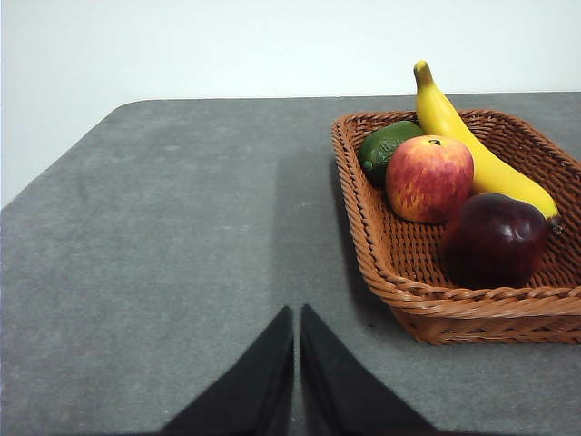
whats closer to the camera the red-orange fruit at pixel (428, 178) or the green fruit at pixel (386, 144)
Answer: The red-orange fruit
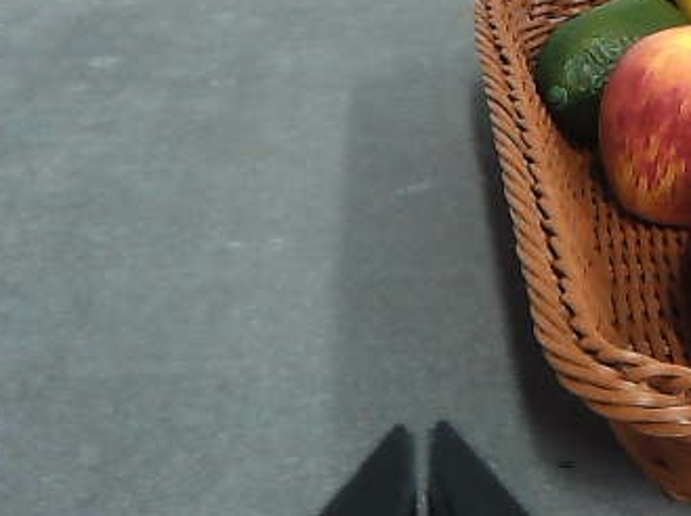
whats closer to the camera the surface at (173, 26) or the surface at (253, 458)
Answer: The surface at (253, 458)
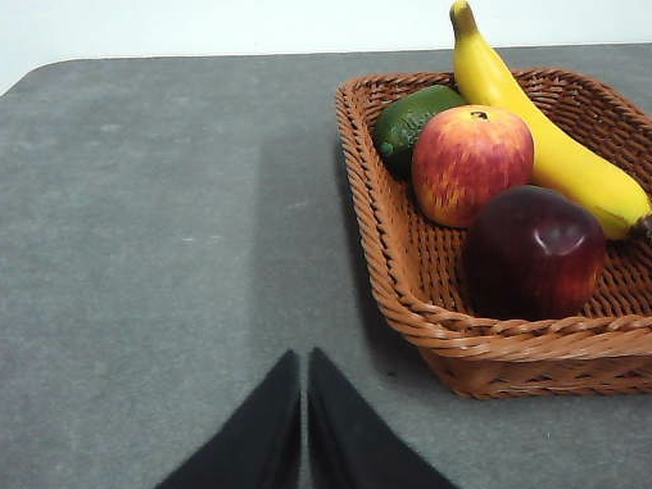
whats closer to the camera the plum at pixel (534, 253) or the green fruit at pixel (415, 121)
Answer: The plum
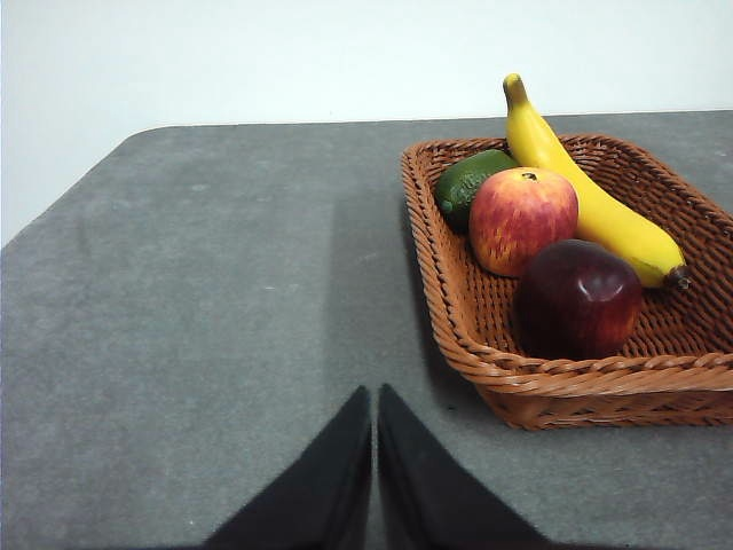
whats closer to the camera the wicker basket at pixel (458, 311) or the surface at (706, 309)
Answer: The wicker basket at pixel (458, 311)
